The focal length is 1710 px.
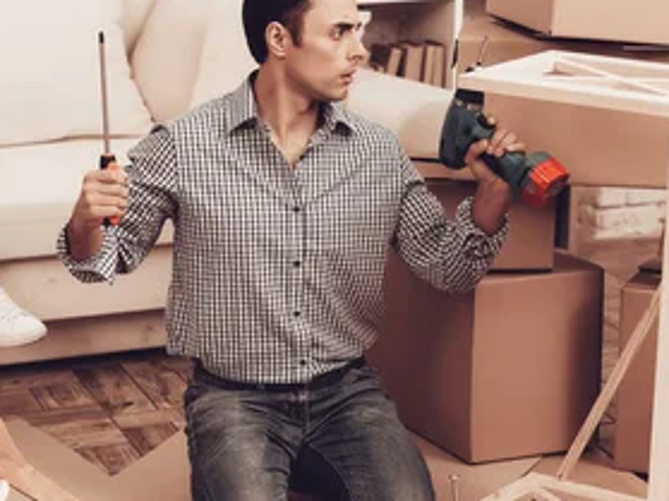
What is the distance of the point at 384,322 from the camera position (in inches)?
125

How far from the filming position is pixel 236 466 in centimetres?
258

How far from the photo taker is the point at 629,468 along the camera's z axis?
3.00m

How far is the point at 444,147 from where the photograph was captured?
274cm

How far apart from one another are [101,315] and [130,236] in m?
0.92

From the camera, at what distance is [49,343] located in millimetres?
3556

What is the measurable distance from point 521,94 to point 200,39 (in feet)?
4.96

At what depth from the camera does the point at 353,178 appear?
108 inches

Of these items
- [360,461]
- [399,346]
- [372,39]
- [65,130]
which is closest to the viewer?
[360,461]

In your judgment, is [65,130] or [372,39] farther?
[372,39]

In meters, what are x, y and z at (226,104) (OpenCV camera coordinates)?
(-0.17, -0.23, 2.71)

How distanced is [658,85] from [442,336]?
0.73 meters

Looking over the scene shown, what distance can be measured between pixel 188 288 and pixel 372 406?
0.35 m

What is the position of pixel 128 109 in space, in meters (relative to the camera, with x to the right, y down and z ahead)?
(-0.46, -0.32, 3.81)

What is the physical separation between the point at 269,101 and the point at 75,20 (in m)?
1.22

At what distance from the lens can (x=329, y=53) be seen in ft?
8.63

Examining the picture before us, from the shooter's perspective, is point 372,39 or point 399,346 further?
point 372,39

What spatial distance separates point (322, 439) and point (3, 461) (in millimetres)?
539

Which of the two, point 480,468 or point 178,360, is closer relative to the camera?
point 480,468

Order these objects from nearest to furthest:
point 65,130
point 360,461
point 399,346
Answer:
1. point 360,461
2. point 399,346
3. point 65,130

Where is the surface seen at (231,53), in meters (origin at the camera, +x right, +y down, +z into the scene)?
(-0.23, -0.43, 3.75)

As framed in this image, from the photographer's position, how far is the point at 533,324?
117 inches

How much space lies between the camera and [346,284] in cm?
274
